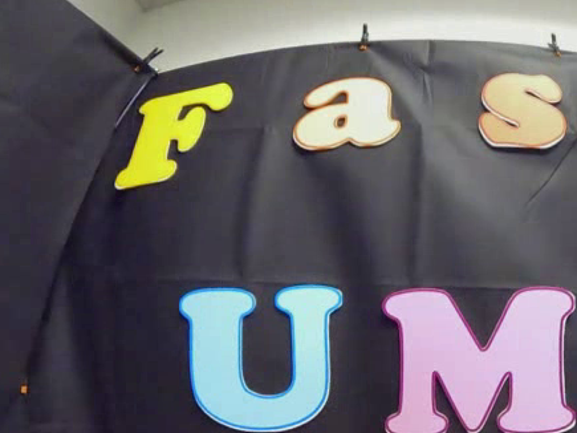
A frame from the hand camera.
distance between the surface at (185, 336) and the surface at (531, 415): 670 millimeters
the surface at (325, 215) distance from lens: 801 millimeters
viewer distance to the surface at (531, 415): 535 millimeters
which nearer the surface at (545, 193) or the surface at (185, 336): the surface at (545, 193)
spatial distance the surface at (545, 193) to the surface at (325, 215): 416 millimeters
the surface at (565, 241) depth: 636 millimeters
